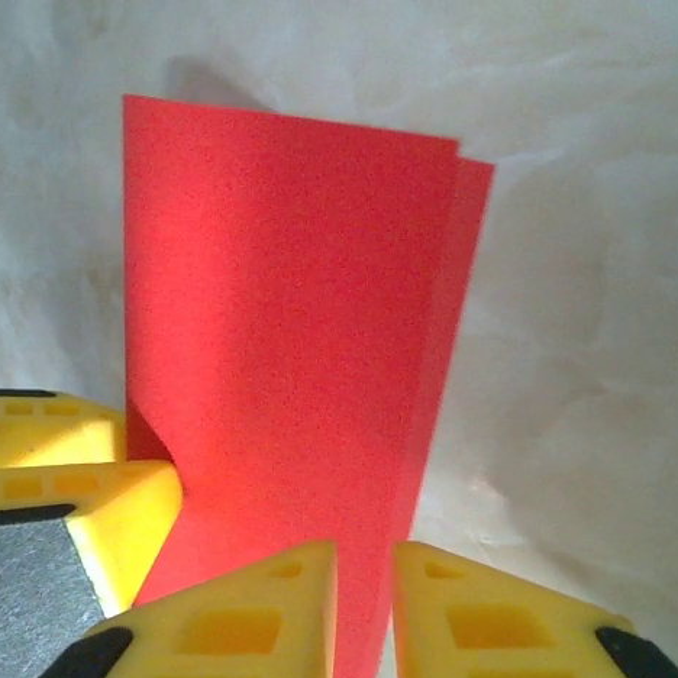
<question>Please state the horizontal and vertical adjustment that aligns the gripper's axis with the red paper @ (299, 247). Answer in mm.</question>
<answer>Go 13 millimetres left and 41 millimetres up.</answer>
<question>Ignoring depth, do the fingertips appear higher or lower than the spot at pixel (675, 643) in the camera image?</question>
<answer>The fingertips are higher in the camera image.</answer>
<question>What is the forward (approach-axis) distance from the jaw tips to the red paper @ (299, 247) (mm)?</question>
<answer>The red paper @ (299, 247) is 47 millimetres ahead.</answer>
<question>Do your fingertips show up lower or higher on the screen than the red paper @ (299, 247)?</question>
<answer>In the image, the fingertips appear lower than the red paper @ (299, 247).</answer>
